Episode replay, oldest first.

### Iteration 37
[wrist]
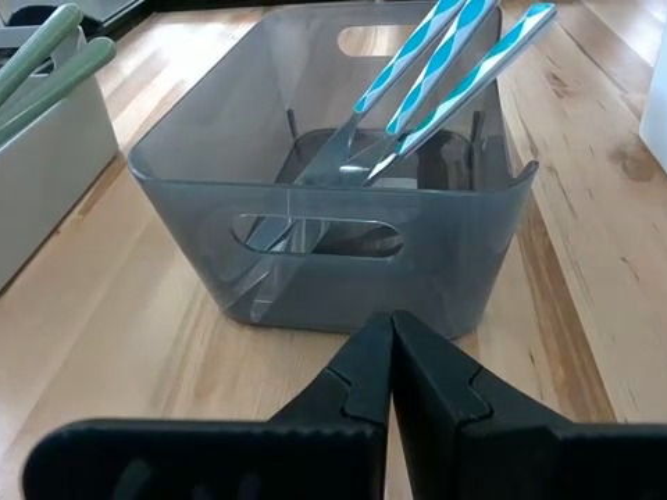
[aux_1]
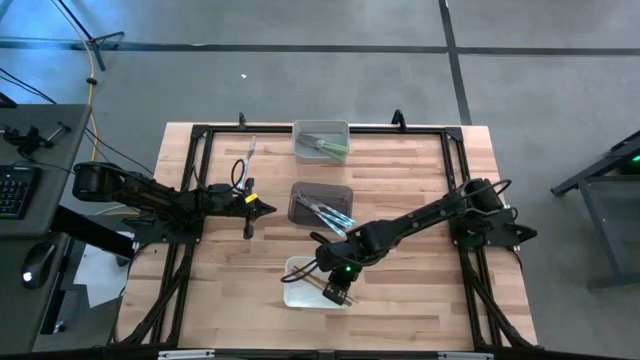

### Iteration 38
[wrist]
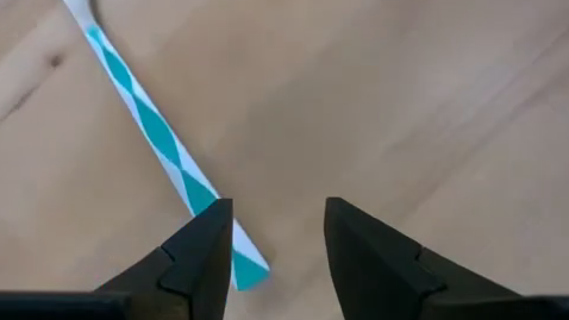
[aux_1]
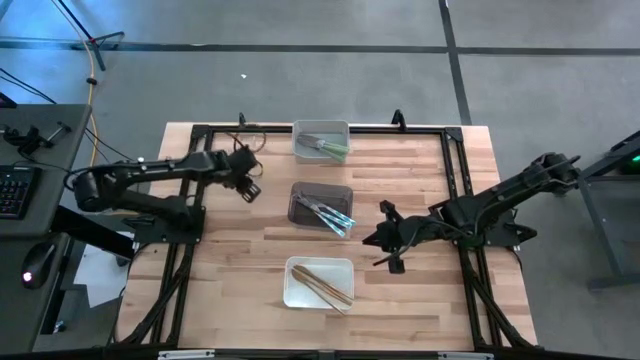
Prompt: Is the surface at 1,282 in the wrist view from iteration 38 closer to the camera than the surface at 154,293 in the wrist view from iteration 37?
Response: yes

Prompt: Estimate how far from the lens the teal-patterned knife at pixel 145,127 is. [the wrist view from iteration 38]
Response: around 15.0 cm

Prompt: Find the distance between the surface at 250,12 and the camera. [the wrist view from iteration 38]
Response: around 14.9 cm

